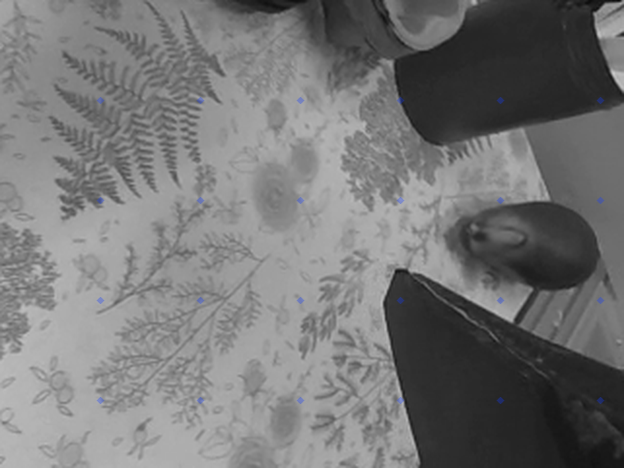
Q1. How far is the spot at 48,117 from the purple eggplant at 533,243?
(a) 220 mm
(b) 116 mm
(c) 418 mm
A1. (c)

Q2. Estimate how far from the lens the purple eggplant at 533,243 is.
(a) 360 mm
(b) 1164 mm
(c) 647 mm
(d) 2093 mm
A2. (c)

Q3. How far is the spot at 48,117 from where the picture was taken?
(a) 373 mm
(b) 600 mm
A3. (a)

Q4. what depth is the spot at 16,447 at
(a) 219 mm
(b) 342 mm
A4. (b)

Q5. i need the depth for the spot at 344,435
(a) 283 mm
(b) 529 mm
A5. (b)

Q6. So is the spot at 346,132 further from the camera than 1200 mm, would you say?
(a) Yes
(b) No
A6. (b)

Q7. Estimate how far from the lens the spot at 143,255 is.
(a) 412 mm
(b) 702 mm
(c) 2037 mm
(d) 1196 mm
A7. (a)

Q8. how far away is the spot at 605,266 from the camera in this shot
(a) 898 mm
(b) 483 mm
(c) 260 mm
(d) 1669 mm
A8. (a)

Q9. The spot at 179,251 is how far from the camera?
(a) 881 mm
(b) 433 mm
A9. (b)

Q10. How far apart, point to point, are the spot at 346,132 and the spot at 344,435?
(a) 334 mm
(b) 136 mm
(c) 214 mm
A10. (c)

